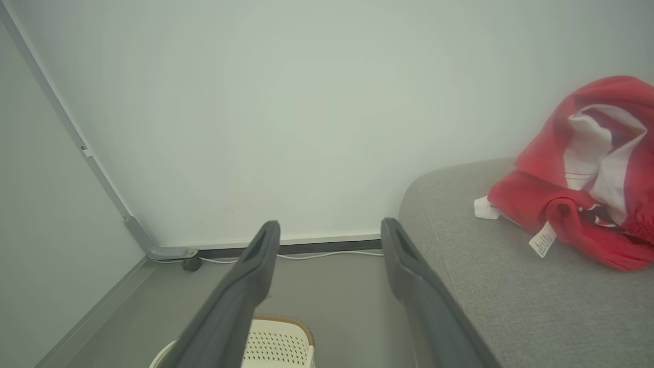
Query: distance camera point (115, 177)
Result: roughly 873 mm
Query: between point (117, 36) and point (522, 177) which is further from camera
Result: point (117, 36)
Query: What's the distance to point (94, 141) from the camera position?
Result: roughly 806 mm
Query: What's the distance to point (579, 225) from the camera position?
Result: roughly 234 mm
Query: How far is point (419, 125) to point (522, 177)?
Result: roughly 425 mm
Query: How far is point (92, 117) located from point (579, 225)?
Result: roughly 1149 mm
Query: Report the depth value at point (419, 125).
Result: roughly 669 mm
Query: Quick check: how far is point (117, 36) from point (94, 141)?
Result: roughly 368 mm
